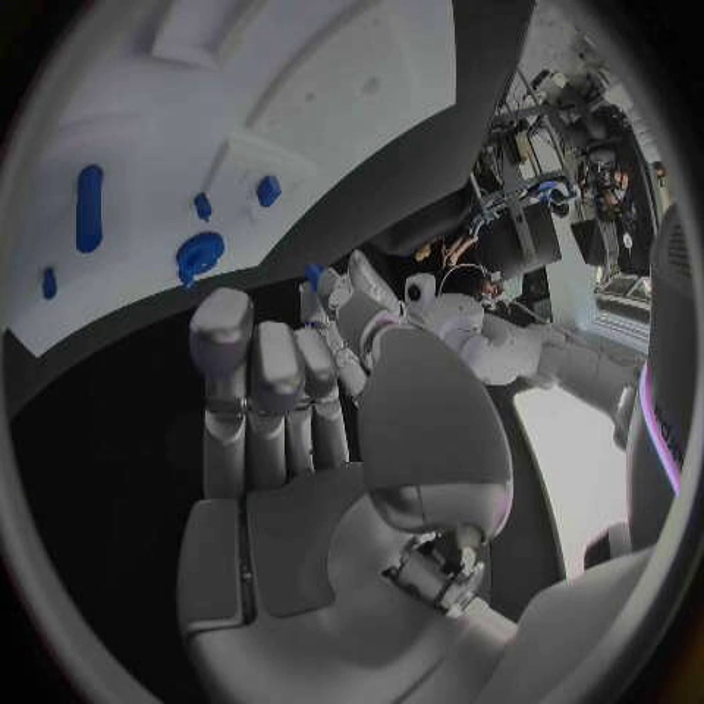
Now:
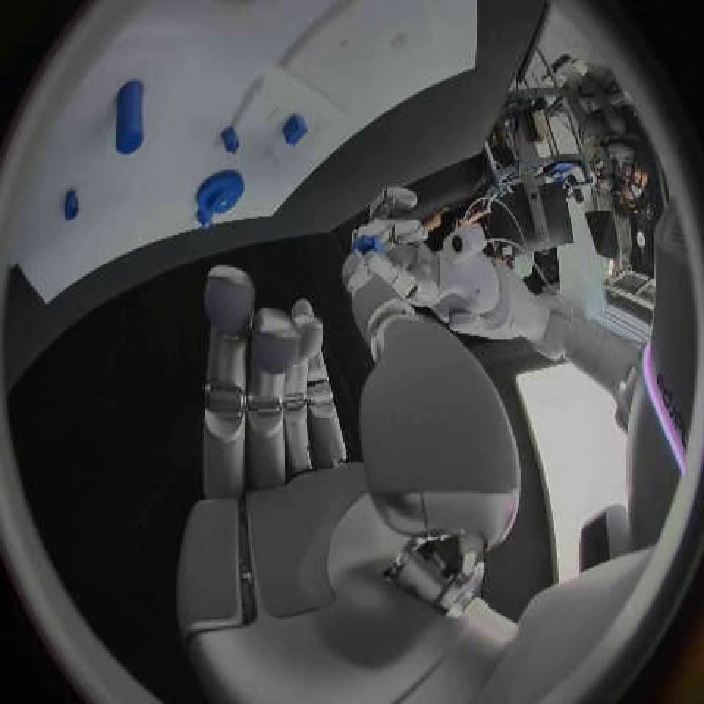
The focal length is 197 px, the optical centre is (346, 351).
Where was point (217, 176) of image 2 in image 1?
[195, 239]
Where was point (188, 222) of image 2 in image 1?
[172, 280]
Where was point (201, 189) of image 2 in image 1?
[180, 252]
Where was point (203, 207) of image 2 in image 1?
[184, 268]
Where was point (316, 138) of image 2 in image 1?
[293, 195]
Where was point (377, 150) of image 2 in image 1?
[359, 196]
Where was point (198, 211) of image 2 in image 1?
[180, 272]
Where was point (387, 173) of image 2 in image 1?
[371, 216]
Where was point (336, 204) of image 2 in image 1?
[322, 249]
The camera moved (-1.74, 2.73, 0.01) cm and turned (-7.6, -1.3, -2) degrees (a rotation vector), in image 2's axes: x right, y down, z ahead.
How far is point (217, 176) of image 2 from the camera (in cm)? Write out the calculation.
Match in image 1: (195, 239)
Lens distortion: too large to triangulate
Estimated depth ≈ 15.3 cm
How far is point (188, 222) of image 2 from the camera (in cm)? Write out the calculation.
Match in image 1: (172, 280)
Lens distortion: too large to triangulate
Estimated depth ≈ 18.8 cm
